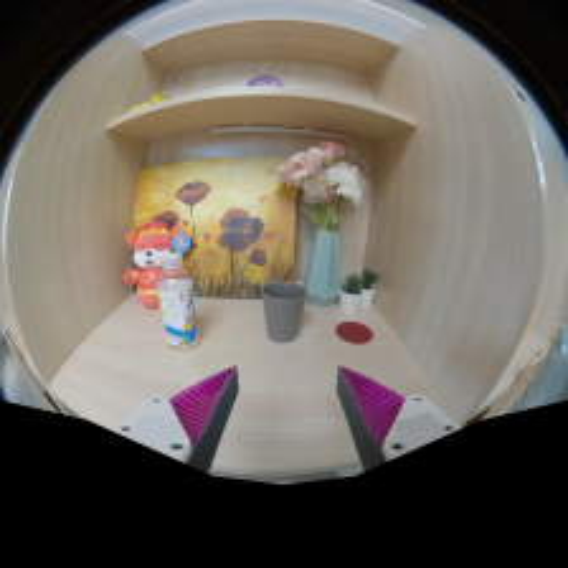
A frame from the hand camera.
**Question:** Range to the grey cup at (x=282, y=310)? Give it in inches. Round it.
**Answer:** 16 in

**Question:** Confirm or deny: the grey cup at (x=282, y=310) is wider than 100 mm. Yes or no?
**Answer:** no

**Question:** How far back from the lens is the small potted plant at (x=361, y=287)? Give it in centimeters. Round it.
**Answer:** 56 cm

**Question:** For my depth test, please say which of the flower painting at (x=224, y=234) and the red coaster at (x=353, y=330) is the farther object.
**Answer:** the flower painting

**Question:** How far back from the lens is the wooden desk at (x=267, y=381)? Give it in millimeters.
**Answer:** 337 mm

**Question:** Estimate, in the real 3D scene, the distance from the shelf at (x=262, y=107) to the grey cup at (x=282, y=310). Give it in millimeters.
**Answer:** 452 mm

